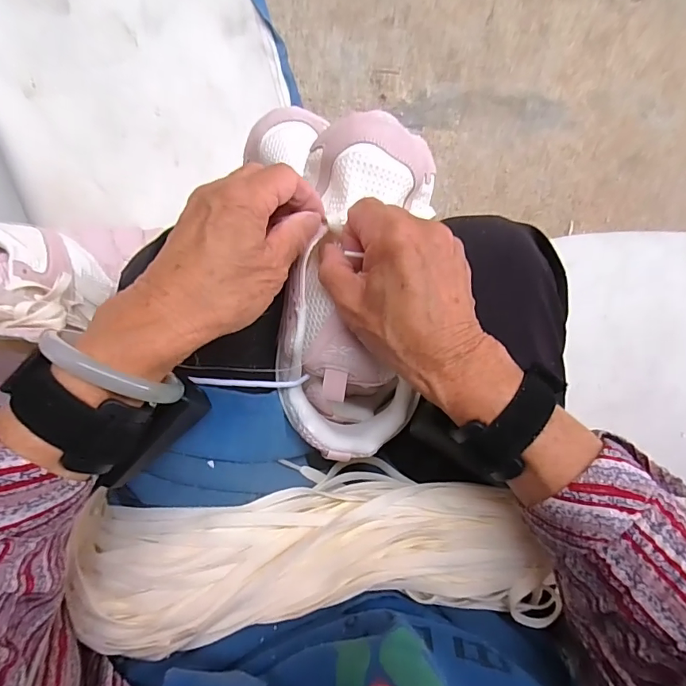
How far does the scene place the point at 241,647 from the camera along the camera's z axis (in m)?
0.28

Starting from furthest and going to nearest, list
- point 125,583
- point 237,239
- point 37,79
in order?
1. point 37,79
2. point 125,583
3. point 237,239

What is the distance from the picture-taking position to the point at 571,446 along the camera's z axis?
0.23 metres

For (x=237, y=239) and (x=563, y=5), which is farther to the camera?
(x=563, y=5)

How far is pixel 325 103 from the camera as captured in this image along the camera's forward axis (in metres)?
0.76

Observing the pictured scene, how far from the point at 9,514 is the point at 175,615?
0.13 m

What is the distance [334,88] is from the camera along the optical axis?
0.76m

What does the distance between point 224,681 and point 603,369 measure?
757mm

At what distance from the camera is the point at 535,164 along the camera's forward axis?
30.80 inches

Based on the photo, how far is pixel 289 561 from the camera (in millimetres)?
292

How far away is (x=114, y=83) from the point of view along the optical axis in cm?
71.3

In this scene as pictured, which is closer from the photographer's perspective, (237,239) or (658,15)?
(237,239)

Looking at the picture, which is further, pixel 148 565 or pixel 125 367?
pixel 148 565

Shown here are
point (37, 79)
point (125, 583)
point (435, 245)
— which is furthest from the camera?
point (37, 79)

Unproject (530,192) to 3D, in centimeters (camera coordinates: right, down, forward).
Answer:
(32.2, -25.8, 78.3)

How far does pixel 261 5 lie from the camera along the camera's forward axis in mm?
751

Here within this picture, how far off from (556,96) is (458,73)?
17.9 centimetres

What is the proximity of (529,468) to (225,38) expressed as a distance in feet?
2.65

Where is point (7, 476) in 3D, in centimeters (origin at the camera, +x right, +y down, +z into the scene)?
(-13.4, 5.3, 18.2)

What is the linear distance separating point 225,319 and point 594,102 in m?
0.88

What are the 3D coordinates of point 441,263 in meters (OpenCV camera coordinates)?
(0.053, -0.043, 0.246)

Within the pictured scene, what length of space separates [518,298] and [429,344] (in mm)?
113

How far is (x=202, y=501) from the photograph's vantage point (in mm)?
293
